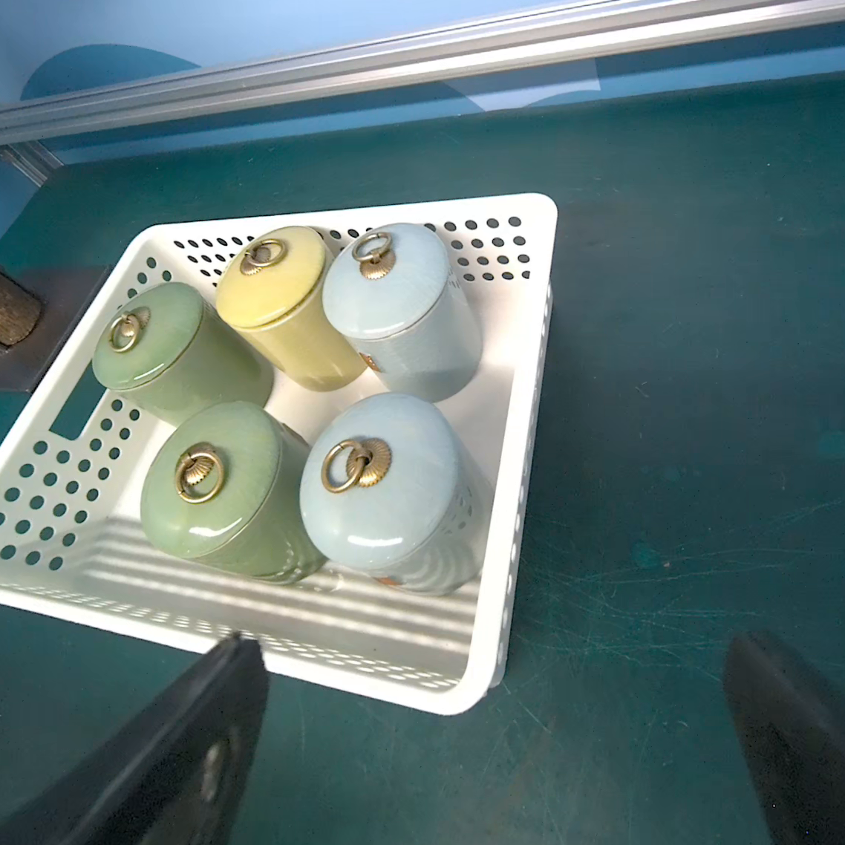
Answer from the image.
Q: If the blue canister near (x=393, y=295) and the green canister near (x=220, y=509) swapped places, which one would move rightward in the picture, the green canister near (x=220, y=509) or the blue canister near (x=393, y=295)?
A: the green canister
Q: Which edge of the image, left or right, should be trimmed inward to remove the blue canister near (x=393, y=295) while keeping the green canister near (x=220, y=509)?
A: right
